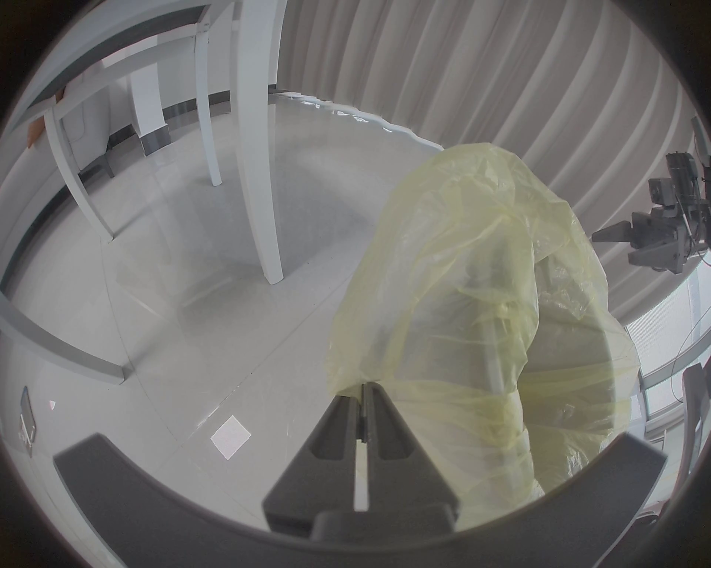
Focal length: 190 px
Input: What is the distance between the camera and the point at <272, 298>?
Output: 12.1 in
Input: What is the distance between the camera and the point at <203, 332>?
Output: 9.9 in
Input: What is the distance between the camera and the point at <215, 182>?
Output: 16.2 in
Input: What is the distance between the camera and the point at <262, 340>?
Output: 10.7 in
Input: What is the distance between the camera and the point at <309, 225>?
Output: 16.2 in
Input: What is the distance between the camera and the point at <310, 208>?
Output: 17.3 in
